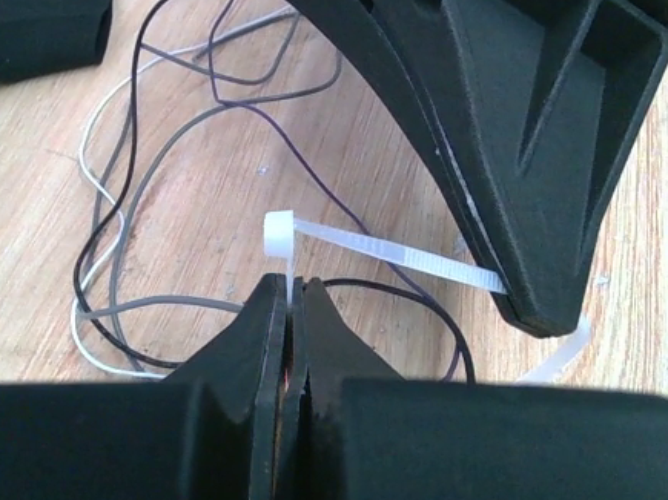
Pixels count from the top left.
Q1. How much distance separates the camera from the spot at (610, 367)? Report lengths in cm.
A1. The depth is 20.9 centimetres.

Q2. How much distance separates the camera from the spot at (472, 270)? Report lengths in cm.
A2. The depth is 13.9 centimetres.

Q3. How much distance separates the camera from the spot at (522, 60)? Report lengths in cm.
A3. The depth is 14.3 centimetres.

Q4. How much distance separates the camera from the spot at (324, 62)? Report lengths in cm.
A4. The depth is 33.3 centimetres.

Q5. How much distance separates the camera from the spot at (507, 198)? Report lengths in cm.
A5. The depth is 13.4 centimetres.

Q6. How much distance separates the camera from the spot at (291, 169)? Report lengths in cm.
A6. The depth is 29.5 centimetres.

